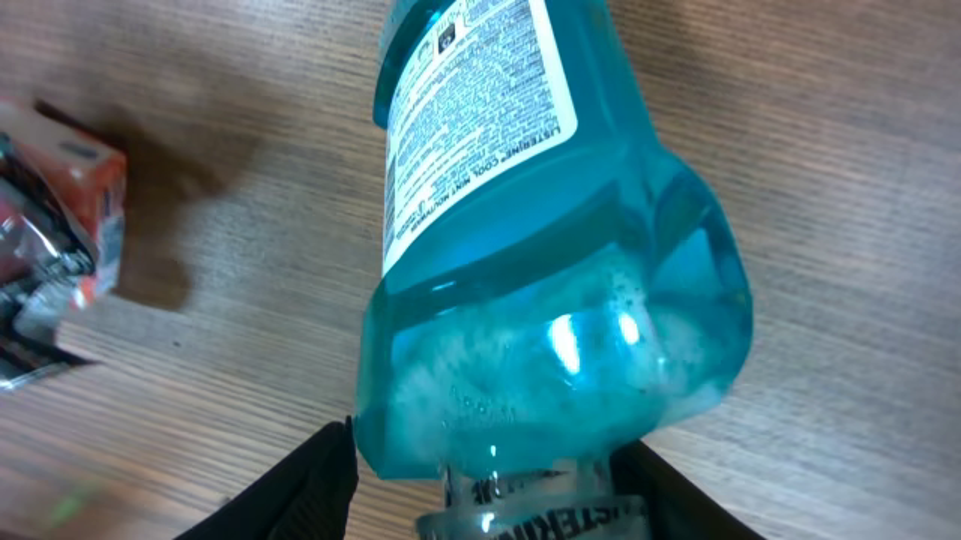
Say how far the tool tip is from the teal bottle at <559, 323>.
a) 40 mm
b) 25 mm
a
